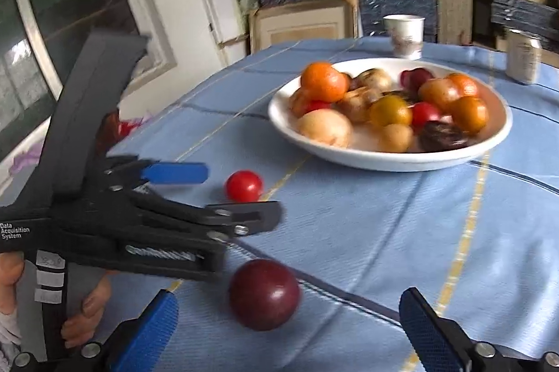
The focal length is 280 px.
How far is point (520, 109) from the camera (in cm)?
26.0
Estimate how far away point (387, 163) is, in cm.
18.7
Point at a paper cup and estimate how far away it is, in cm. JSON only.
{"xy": [405, 29], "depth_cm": 39.1}
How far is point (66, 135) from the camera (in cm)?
8.5
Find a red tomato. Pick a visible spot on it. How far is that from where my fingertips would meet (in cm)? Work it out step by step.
Where the fingertips would meet: pixel (292, 290), depth ~ 12.9 cm
Red tomato: pixel (243, 187), depth ~ 21.5 cm
Forward = object depth - fingertip depth = 21.5 - 12.9 = 8.6 cm
Right of the fingertips ~ -3.7 cm
Down from the fingertips ~ -5.6 cm
Straight-line distance = sqrt(forward**2 + right**2 + down**2) = sqrt(8.6**2 + (-3.7)**2 + (-5.6)**2) = 10.9 cm
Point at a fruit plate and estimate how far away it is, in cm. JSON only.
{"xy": [362, 154], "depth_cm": 18.6}
